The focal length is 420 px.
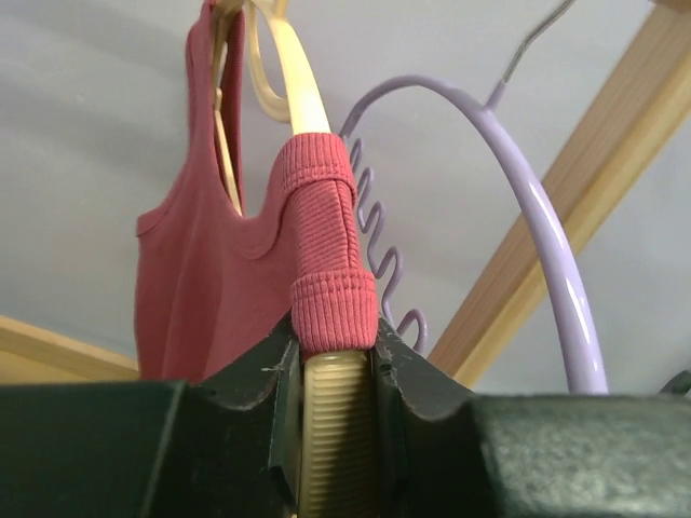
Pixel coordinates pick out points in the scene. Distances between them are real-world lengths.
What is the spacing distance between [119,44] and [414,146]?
287 millimetres

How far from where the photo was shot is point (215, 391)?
75 mm

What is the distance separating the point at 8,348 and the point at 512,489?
2.148 ft

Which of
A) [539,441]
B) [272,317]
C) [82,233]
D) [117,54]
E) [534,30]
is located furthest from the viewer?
[82,233]

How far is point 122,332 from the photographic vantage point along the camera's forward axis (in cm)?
58.8

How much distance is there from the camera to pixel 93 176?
458 mm

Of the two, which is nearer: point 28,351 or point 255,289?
point 255,289

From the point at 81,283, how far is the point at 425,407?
1.965 feet

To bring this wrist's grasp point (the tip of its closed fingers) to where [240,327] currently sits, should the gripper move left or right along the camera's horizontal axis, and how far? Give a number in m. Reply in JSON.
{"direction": "left", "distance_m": 0.038}

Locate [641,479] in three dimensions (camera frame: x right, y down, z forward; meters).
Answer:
(0.021, 0.016, 0.030)

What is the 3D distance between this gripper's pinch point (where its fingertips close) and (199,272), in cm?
9.0

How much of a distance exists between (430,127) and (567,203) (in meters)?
0.228

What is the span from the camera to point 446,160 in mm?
413

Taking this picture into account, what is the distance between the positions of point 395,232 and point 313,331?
36.9 centimetres

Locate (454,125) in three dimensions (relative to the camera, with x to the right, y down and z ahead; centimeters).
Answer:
(10.0, -12.9, 39.4)

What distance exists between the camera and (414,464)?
0.063m

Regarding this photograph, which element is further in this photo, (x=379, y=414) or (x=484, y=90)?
(x=484, y=90)

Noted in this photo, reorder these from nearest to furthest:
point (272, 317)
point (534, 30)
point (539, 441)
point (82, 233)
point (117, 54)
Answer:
point (539, 441)
point (272, 317)
point (534, 30)
point (117, 54)
point (82, 233)

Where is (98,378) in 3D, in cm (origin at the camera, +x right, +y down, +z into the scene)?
(-31.3, 14.5, 52.5)

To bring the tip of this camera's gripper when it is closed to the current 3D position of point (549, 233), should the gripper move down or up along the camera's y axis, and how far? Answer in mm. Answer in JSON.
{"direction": "up", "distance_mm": 29}

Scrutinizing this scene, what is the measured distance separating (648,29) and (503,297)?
0.135 meters

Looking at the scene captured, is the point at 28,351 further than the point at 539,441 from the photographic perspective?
Yes

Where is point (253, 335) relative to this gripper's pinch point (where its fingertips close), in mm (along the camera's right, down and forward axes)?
(-32, 7, 1)

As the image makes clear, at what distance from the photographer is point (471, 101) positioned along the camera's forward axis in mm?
193

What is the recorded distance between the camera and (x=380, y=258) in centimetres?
48.6

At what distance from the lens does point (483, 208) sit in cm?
43.9

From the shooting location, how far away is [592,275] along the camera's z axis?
0.472m
